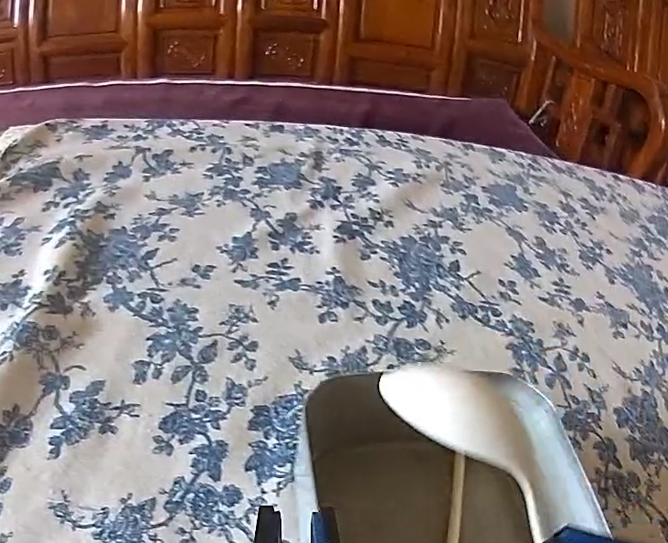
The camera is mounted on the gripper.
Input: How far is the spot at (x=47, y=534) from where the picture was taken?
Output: 0.212 metres
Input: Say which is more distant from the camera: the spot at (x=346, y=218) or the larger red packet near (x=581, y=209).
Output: I can't tell, because I don't see any larger red packet.
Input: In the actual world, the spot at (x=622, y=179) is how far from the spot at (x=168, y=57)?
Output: 0.970 metres
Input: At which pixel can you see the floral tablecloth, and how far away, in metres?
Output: (x=116, y=330), 0.331 metres
